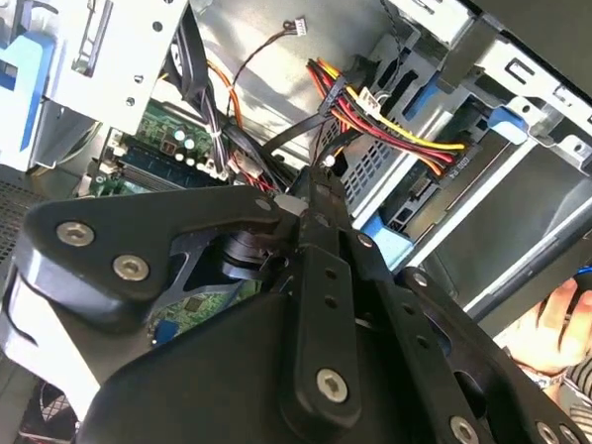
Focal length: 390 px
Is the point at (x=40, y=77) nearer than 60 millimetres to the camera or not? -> no
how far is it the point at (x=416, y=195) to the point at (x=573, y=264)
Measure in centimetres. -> roughly 8.6 centimetres
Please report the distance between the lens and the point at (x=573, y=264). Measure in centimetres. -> roughly 19.5 centimetres
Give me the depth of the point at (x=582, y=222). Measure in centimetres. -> roughly 18.8 centimetres
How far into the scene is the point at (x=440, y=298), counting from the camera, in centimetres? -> roughly 11.3 centimetres
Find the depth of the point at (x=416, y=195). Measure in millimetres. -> roughly 193 millimetres
